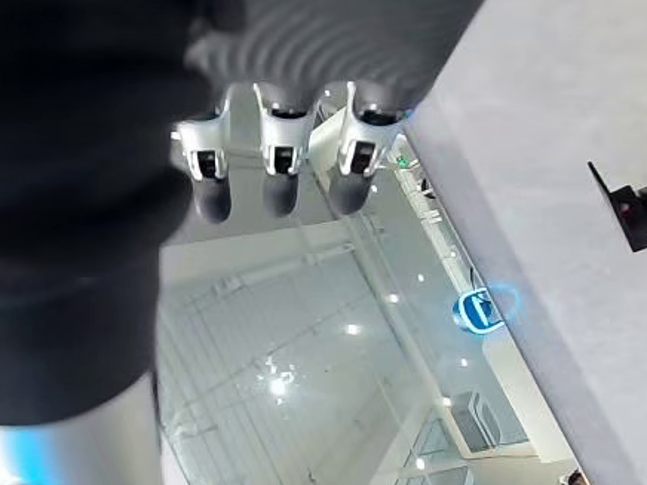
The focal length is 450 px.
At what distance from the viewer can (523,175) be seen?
535 millimetres

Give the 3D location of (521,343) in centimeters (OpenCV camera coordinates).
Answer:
(23.1, 12.0, 56.0)

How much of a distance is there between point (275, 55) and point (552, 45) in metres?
0.51

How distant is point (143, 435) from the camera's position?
0.07m

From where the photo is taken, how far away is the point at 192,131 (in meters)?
0.13

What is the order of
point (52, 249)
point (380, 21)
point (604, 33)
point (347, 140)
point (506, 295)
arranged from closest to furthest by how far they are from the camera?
point (52, 249) → point (380, 21) → point (347, 140) → point (604, 33) → point (506, 295)

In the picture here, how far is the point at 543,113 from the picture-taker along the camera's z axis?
1.695ft

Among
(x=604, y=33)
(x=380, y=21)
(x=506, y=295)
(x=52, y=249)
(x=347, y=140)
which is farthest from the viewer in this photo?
(x=506, y=295)

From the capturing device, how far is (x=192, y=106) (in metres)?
0.06

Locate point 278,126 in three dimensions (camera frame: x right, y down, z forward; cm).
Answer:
(-1.8, -4.4, 17.1)

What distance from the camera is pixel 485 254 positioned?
0.56 m

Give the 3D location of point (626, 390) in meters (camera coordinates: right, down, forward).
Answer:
(0.323, 0.160, 0.518)

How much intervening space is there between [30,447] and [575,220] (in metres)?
0.56

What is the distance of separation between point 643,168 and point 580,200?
0.06 meters

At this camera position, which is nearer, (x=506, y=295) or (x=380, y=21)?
(x=380, y=21)

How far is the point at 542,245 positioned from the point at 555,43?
20.8cm

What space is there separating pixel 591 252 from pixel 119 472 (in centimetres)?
54.9

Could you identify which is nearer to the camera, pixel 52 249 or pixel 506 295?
pixel 52 249

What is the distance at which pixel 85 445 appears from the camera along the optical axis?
2.37 inches

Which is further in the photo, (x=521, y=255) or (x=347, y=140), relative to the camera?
(x=521, y=255)

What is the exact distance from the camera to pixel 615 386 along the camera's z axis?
20.57 inches

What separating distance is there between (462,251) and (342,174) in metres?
0.43

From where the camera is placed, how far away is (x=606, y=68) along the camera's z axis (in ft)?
1.60
